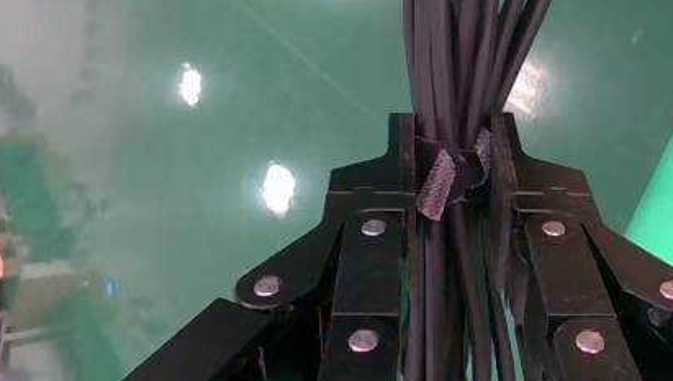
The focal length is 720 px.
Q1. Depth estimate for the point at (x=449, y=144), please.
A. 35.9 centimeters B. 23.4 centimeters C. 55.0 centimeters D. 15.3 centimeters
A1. D

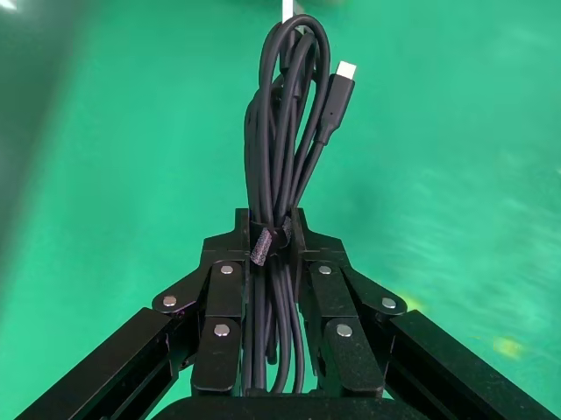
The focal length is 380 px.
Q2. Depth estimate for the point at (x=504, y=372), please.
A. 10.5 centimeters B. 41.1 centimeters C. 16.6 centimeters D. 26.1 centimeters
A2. D

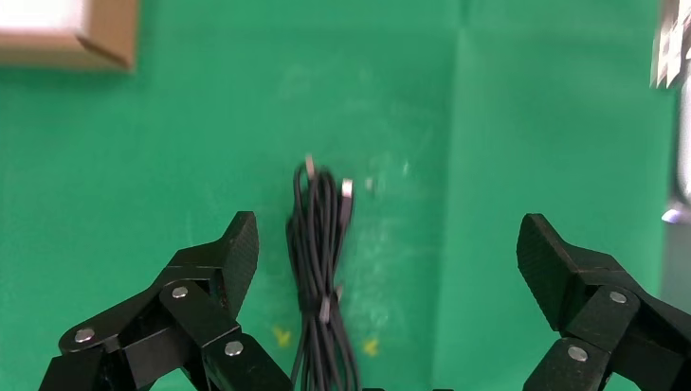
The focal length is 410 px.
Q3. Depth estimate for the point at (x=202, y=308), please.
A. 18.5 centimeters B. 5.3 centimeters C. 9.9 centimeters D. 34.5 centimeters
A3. C

